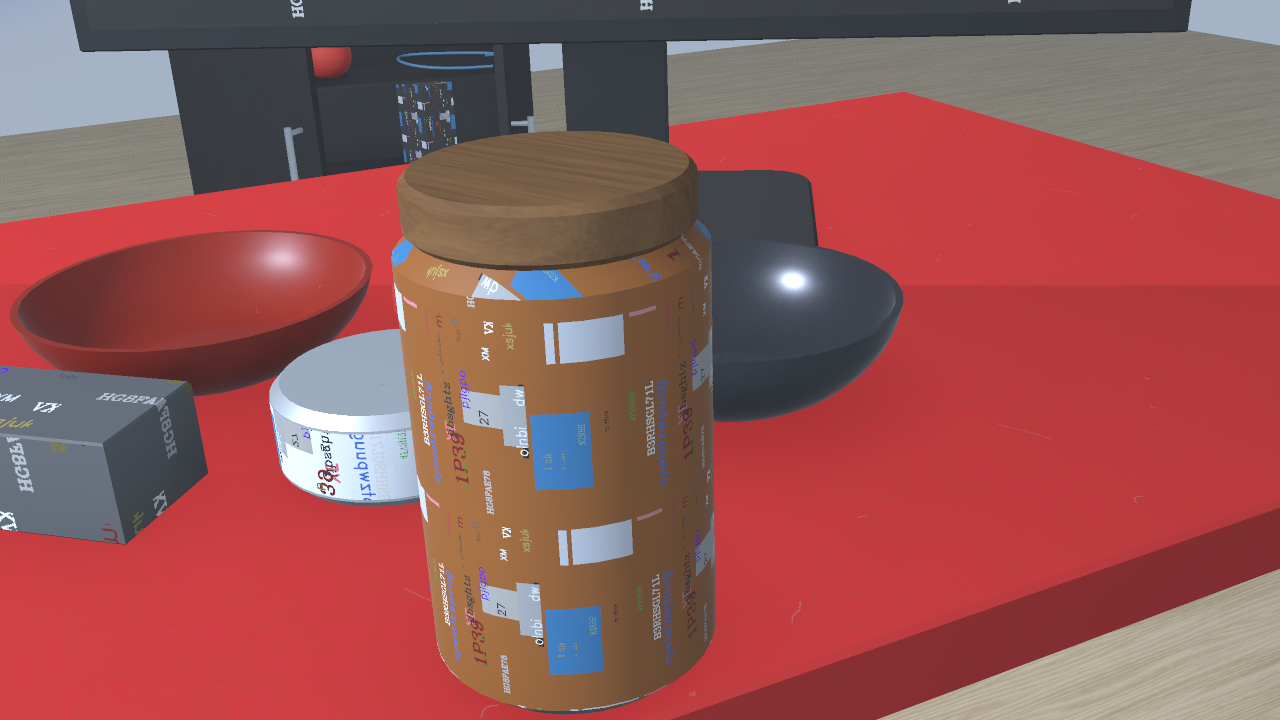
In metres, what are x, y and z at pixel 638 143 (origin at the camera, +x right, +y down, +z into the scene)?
(0.000, -0.056, 0.323)

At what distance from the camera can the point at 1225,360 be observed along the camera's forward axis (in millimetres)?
523

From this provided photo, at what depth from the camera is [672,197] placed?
289 mm

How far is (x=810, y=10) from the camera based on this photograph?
652mm

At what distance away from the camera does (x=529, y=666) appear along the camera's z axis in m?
0.32

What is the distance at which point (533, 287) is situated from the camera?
280 millimetres

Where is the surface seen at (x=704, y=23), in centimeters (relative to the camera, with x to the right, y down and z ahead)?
(3.4, -17.6, 66.0)

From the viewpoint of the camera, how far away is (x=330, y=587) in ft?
1.28

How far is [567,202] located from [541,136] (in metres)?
0.06

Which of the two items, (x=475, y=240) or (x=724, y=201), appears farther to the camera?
(x=724, y=201)

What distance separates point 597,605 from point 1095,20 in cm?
47.1

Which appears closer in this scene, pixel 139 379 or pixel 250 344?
pixel 139 379

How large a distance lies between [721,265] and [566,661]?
0.895 ft

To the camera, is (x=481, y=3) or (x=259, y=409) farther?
(x=481, y=3)

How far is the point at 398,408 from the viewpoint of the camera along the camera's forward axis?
42.6 cm

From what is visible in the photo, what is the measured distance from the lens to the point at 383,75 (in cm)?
213.9

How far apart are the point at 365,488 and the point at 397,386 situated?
1.50 inches
